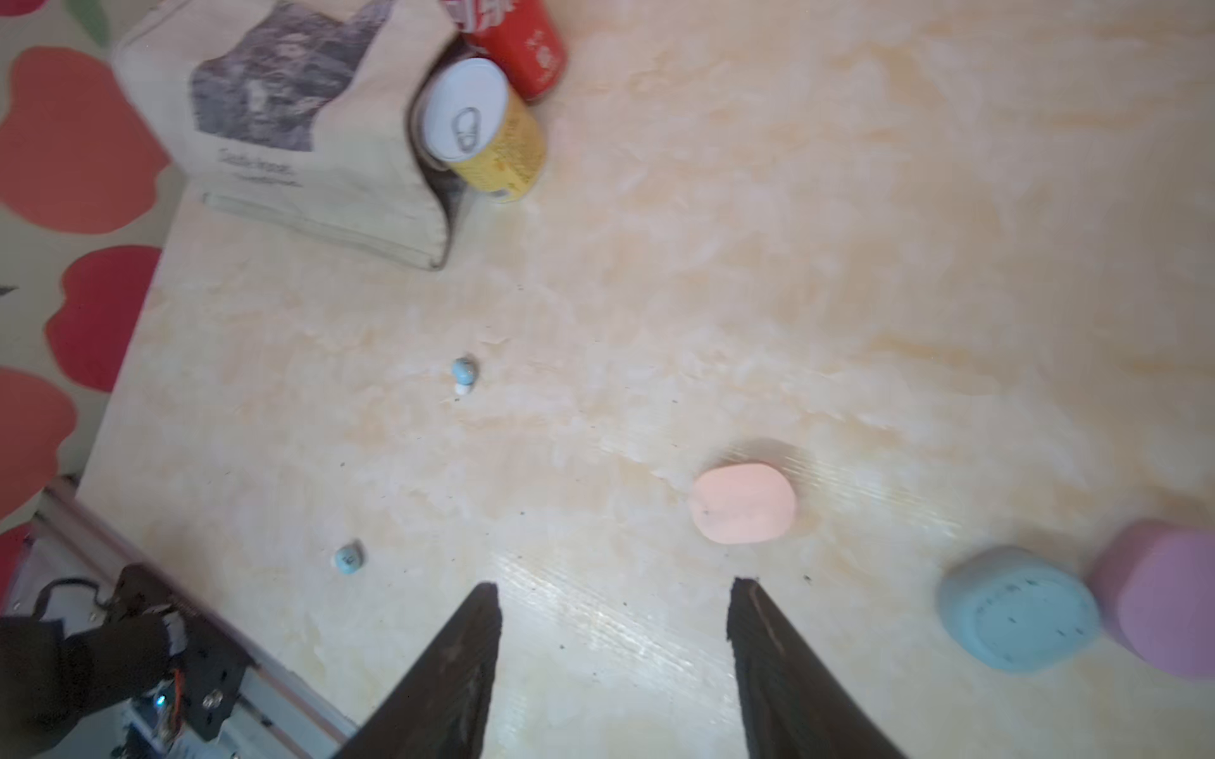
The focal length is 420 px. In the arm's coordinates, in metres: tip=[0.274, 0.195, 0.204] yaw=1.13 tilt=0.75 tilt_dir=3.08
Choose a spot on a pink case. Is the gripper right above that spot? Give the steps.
Pink case: at (741, 504)
Where the gripper would land: (709, 518)
Offset right in the picture ≈ 0.021 m
Offset up in the picture ≈ 0.010 m
Picture right, in the arm's axes = (cos(yaw), sin(yaw)) = (cos(1.13), sin(1.13)) = (0.427, 0.904)
Picture up, in the arm's axes = (-sin(yaw), cos(yaw)) = (-0.904, 0.427)
Move = offset right × picture right + offset up × picture up = 0.021 × (0.427, 0.904) + 0.010 × (-0.904, 0.427) = (0.000, 0.023) m
Target = tip + move = (0.274, 0.195) + (0.000, 0.023) = (0.274, 0.218) m
Length of the move = √(0.000² + 0.023²) = 0.023 m
Lined up (within 0.02 m)? 0.023 ≥ 0.02, so no
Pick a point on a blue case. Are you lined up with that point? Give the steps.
Blue case: at (1020, 608)
Where the gripper would land: (709, 518)
Offset right in the picture ≈ 0.146 m
Offset up in the picture ≈ -0.032 m
Picture right, in the arm's axes = (cos(yaw), sin(yaw)) = (cos(1.13), sin(1.13)) = (0.427, 0.904)
Picture up, in the arm's axes = (-sin(yaw), cos(yaw)) = (-0.904, 0.427)
Move = offset right × picture right + offset up × picture up = 0.146 × (0.427, 0.904) + (-0.032) × (-0.904, 0.427) = (0.091, 0.118) m
Target = tip + move = (0.274, 0.195) + (0.091, 0.118) = (0.365, 0.313) m
Length of the move = √(0.091² + 0.118²) = 0.149 m
Lined up (within 0.02 m)? 0.149 ≥ 0.02, so no
